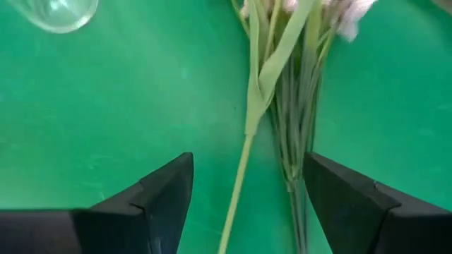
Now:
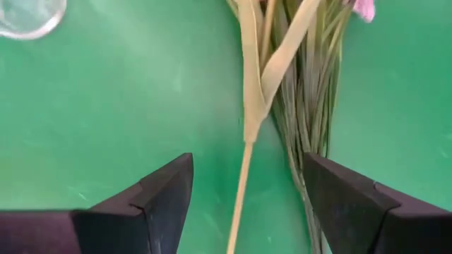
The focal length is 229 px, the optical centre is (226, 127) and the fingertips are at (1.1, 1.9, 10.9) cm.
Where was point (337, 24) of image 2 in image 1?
[325, 42]
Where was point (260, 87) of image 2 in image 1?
[257, 83]
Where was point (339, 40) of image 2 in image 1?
[323, 55]
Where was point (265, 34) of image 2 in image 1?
[269, 38]
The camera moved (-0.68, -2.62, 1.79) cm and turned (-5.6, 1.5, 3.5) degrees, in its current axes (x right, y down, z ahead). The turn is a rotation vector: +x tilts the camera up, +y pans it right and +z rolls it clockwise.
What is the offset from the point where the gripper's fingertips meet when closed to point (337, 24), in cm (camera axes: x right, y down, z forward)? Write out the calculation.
Same point in image 1: (325, 42)
Lens distortion: small
With the camera's turn undone = (325, 42) rotated by (5.6, -1.5, -3.5) degrees = (316, 11)
Shift in x = 316 - 337 = -21 px
Pixels from centre = 316 - 226 = 90 px
Depth = (focal length * move right - pixels from centre * move ahead) / shift = (229 * (-0.68) - 90 * 1.79) / (-21) = (-155.72 - 161.1) / (-21) = -316.82 / (-21) = 15.1 cm
Right of the camera = (x - centre x) * depth / focal length = (337 - 226) * 15.1 / 229 = 7.3 cm
Down from the camera = (y - centre y) * depth / focal length = (24 - 127) * 15.1 / 229 = -6.8 cm
Offset = (right, down, depth) - fingertips = (7.3, -6.8, 15.1) - (1.1, 1.9, 10.9) = (6.2, -8.7, 4.2) cm
Between the fingers? no
